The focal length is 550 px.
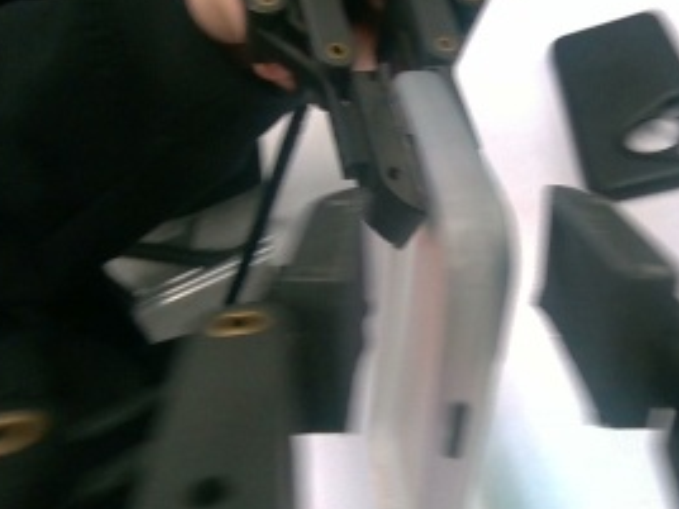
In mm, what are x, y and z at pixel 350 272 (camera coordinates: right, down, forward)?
(2, 3, 83)

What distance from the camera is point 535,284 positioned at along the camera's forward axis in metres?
0.272

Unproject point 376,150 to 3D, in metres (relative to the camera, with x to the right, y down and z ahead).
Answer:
(0.009, -0.024, 0.126)

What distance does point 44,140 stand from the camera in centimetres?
29.3

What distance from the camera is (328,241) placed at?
9.1 cm

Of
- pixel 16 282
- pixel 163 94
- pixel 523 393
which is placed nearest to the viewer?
pixel 523 393

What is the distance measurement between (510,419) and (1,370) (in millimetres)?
288

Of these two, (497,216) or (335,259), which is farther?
(497,216)

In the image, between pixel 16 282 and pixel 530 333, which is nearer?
pixel 530 333

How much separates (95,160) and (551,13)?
348 millimetres

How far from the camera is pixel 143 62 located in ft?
0.856

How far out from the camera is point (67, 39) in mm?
264

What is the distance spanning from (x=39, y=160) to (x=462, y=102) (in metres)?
0.241

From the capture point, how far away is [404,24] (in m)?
0.162

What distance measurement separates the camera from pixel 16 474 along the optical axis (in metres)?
0.060

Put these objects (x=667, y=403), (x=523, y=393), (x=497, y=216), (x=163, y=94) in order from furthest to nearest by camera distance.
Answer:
(x=163, y=94) > (x=523, y=393) > (x=497, y=216) > (x=667, y=403)

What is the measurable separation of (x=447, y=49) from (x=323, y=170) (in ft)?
0.879

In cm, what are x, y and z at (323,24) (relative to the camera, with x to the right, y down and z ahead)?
(-0.4, -5.9, 14.3)

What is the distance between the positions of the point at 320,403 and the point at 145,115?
9.11 inches

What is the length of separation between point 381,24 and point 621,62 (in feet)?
0.756

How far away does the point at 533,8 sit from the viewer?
436 mm

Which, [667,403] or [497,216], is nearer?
[667,403]

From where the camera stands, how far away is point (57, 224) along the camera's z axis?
32.5cm
